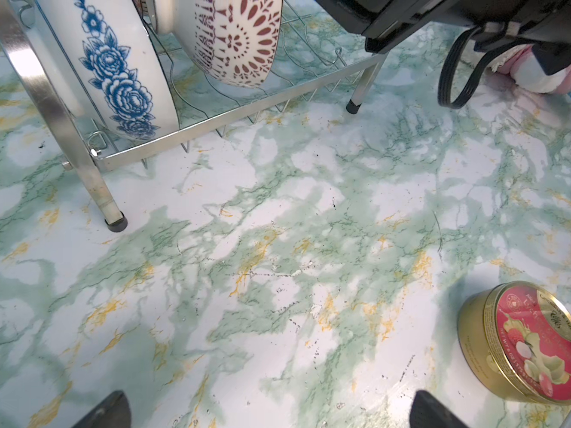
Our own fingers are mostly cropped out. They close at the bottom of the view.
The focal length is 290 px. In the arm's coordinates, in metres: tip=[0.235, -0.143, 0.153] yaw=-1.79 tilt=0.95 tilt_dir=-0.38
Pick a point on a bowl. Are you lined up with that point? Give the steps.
Bowl: at (100, 35)
Where the gripper would land, going straight down: (224, 401)
Error right in the image ~ -0.088 m
Error up in the image ~ 0.163 m
Image right, in the arm's axes = (cos(yaw), sin(yaw)) = (cos(-1.79), sin(-1.79)) = (-0.217, -0.976)
Image up, in the arm's axes = (-sin(yaw), cos(yaw)) = (0.976, -0.217)
Move = error right * image right + error up * image up = -0.088 * (-0.217, -0.976) + 0.163 * (0.976, -0.217) = (0.178, 0.051) m
Target = tip + move = (0.235, -0.143) + (0.178, 0.051) = (0.413, -0.092) m
Distance to move = sqrt(0.178**2 + 0.051**2) = 0.185 m
Lined up (within 0.02 m)? 0.185 >= 0.02, so no
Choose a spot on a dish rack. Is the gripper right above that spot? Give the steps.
Dish rack: at (309, 67)
Where the gripper would land, going straight down: (224, 401)
Error right in the image ~ 0.094 m
Error up in the image ~ 0.382 m
Image right, in the arm's axes = (cos(yaw), sin(yaw)) = (cos(-1.79), sin(-1.79)) = (-0.217, -0.976)
Image up, in the arm's axes = (-sin(yaw), cos(yaw)) = (0.976, -0.217)
Move = error right * image right + error up * image up = 0.094 * (-0.217, -0.976) + 0.382 * (0.976, -0.217) = (0.352, -0.175) m
Target = tip + move = (0.235, -0.143) + (0.352, -0.175) = (0.587, -0.318) m
Distance to move = sqrt(0.352**2 + (-0.175)**2) = 0.393 m
Lined up (within 0.02 m)? 0.393 >= 0.02, so no
